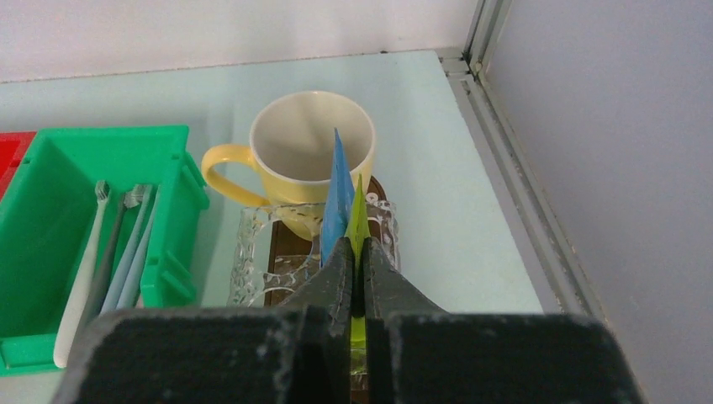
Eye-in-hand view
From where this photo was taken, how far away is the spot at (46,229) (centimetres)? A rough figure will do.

28 centimetres

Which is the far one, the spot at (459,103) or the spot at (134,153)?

The spot at (459,103)

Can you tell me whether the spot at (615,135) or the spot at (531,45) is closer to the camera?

The spot at (615,135)

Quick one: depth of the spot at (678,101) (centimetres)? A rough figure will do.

25 centimetres

